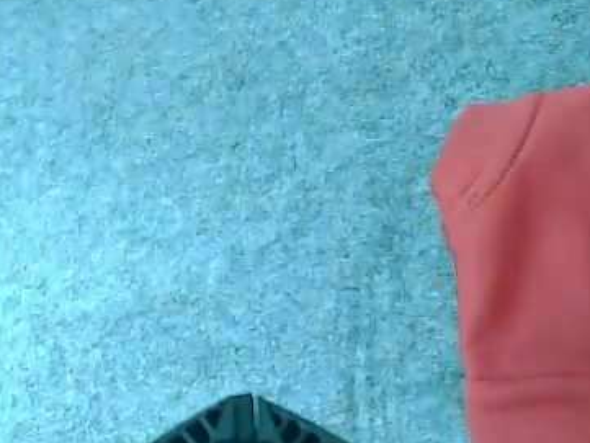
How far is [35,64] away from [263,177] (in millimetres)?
196

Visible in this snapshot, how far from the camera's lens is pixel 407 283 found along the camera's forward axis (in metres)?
0.287

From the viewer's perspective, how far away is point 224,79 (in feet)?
1.246

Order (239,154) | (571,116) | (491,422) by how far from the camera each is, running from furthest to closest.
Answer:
(239,154) → (571,116) → (491,422)

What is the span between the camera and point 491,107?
28.7 cm

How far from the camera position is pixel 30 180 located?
1.350 feet

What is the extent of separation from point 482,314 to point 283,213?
0.366ft

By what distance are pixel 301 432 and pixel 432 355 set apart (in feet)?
0.527

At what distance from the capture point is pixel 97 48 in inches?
17.17

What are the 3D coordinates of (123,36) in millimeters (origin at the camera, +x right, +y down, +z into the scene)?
(-97, -104, 430)

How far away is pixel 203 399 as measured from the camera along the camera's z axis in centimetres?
30.4

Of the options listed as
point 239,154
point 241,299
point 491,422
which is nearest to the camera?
point 491,422

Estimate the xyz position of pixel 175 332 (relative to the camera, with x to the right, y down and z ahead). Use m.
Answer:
(-0.053, 0.049, 0.324)

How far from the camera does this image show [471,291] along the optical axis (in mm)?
251

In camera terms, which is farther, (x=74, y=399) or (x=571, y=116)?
(x=74, y=399)

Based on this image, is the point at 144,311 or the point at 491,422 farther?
the point at 144,311

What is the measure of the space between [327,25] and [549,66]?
0.364 ft

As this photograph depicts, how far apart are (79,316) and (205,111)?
0.388 feet

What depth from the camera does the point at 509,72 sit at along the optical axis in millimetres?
310

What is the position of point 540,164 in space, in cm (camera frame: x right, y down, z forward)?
(8.5, -2.0, 25.8)

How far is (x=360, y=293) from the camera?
0.964 ft

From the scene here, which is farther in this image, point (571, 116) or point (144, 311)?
point (144, 311)

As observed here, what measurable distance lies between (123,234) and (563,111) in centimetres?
20.9
